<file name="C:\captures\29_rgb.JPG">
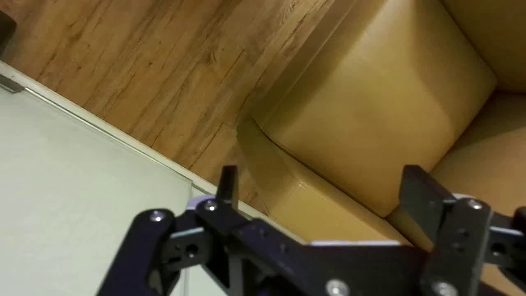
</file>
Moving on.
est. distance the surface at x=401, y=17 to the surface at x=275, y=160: 464 millimetres.
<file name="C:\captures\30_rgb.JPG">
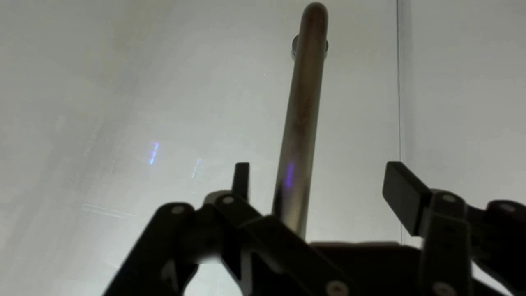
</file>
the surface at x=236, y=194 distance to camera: 126 millimetres.
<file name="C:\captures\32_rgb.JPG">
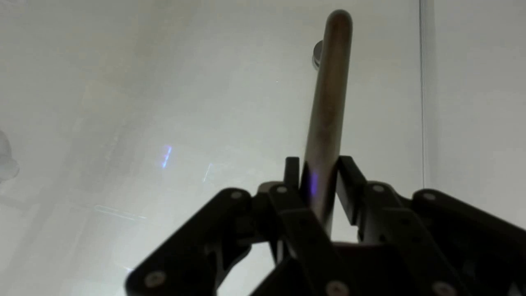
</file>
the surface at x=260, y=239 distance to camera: 121 millimetres.
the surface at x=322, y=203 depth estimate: 151 millimetres.
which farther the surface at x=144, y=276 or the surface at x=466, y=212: The surface at x=466, y=212.
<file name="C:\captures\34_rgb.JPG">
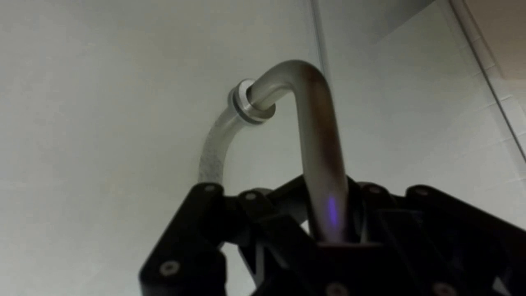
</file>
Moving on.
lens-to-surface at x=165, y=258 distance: 88 millimetres.
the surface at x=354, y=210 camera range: 130 millimetres.
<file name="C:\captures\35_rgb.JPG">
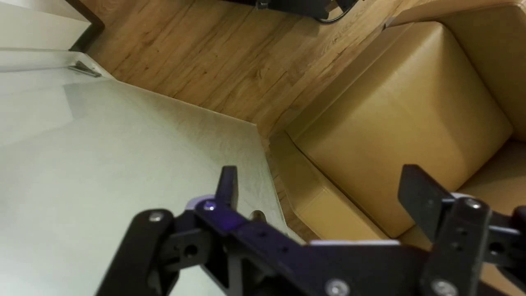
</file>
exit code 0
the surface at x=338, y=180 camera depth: 919 millimetres.
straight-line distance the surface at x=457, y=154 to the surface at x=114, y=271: 1071 millimetres.
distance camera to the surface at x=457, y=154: 942 millimetres.
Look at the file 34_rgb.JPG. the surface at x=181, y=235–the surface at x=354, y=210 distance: 72 millimetres.
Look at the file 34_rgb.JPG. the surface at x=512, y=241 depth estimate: 95 millimetres.
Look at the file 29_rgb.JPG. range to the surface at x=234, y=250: 93 millimetres.
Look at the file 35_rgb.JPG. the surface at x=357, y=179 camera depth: 926 millimetres.
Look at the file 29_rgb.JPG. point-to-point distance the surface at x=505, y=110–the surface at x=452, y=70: 221 millimetres.
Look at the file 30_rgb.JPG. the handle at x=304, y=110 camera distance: 176 millimetres.
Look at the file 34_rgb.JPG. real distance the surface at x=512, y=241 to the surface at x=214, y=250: 94 millimetres.
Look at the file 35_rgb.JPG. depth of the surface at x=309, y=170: 795 millimetres.
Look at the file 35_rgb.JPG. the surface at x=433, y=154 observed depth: 930 millimetres.
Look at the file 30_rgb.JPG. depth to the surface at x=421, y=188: 133 millimetres.
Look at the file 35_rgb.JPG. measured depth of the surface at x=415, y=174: 145 millimetres.
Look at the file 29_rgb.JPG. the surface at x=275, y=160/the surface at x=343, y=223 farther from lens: The surface at x=275, y=160.
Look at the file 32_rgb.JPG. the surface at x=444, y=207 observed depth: 114 millimetres.
